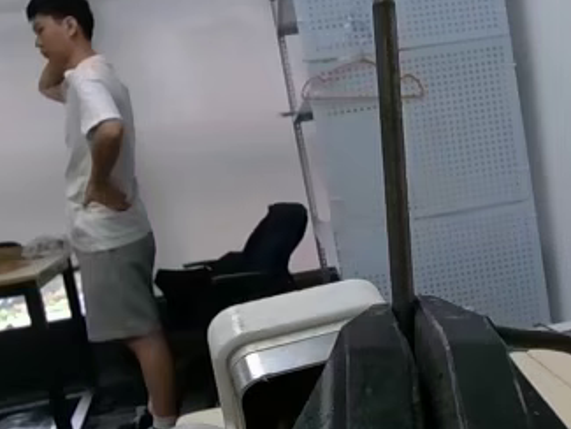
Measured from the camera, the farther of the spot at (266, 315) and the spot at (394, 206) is the spot at (266, 315).
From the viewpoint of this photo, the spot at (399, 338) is 8.2 cm away.
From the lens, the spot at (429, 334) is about 8.4 cm away.
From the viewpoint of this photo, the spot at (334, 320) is 15.9 cm away.
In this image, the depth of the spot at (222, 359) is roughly 16.2 cm.
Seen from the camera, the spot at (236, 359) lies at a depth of 15.6 cm.
